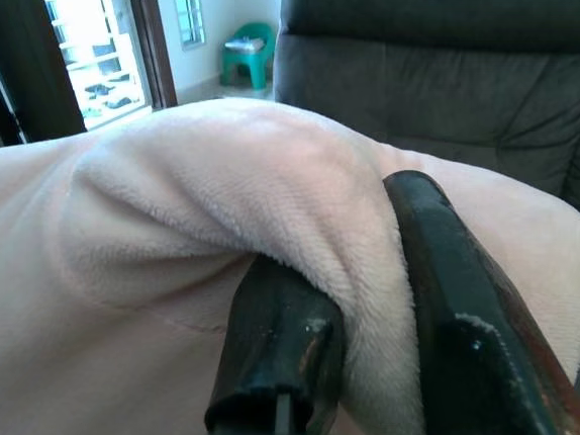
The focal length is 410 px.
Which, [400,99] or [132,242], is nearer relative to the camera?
[132,242]

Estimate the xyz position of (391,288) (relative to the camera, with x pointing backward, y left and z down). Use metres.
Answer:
(-0.059, -0.015, 0.010)

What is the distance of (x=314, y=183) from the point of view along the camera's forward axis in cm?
6.1

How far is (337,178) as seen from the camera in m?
0.063

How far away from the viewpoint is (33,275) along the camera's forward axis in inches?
3.39

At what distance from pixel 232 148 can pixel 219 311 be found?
0.112ft

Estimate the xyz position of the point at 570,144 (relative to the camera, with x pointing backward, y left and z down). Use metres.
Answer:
(-0.791, -0.555, -0.145)

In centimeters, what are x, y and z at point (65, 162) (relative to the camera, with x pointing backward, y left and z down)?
(-9.6, 5.2, -1.3)

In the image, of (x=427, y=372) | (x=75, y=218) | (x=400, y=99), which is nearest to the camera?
(x=427, y=372)

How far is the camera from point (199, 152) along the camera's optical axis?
6.8 centimetres

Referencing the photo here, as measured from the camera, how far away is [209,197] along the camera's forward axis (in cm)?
6.5

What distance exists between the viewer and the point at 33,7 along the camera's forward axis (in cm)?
102.2

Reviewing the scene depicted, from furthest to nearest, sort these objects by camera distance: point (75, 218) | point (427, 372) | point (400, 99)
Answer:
point (400, 99) > point (75, 218) > point (427, 372)

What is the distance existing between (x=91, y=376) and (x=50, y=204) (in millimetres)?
39

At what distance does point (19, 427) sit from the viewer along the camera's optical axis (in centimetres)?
9.5

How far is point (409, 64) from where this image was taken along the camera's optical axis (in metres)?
0.843

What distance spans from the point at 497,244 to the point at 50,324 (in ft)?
0.320

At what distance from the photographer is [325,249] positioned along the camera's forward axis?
2.34 inches

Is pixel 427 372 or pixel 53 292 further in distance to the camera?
pixel 53 292

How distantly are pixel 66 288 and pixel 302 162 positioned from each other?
0.180 feet

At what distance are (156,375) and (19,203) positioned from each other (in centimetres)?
5.3
